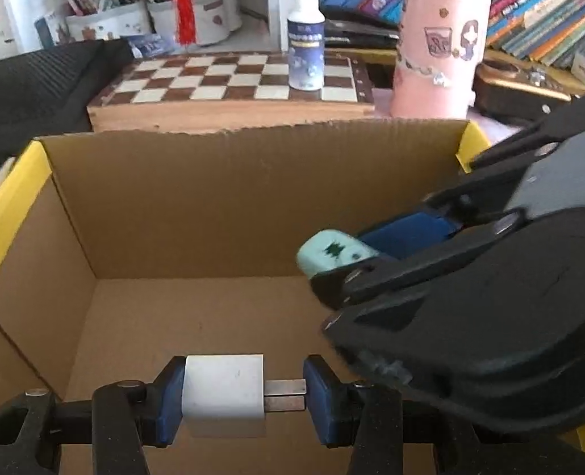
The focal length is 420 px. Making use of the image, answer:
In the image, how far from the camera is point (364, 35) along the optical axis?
1.645ft

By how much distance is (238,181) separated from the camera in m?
0.22

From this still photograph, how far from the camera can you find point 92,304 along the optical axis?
25.9 cm

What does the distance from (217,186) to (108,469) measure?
0.18 m

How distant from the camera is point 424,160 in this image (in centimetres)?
21.4

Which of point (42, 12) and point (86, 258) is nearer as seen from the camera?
point (86, 258)

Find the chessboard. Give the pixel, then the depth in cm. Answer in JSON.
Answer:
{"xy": [231, 81], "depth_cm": 41.0}

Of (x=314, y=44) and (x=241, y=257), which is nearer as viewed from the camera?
(x=241, y=257)

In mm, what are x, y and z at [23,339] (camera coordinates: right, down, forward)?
(-133, 49, 175)

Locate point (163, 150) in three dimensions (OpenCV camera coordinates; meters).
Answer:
(-0.066, -0.045, 0.209)

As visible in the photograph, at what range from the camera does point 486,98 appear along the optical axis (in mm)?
442

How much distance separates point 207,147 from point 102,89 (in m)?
0.31

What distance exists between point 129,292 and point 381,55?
422 millimetres

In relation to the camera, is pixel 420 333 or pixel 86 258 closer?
pixel 420 333

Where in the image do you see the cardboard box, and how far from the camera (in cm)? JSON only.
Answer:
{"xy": [157, 211], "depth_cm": 23.6}

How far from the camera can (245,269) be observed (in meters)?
0.27

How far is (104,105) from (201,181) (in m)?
0.24

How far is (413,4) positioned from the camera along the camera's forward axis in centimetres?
35.0

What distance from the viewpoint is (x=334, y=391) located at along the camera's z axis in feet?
0.34
